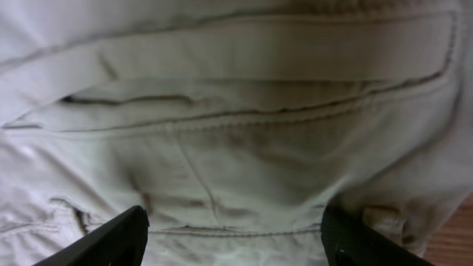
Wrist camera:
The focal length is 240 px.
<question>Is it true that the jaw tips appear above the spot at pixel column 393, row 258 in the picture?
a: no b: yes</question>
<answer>b</answer>
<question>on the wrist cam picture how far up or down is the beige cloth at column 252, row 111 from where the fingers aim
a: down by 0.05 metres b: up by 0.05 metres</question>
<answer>b</answer>
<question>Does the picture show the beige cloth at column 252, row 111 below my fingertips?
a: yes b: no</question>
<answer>b</answer>
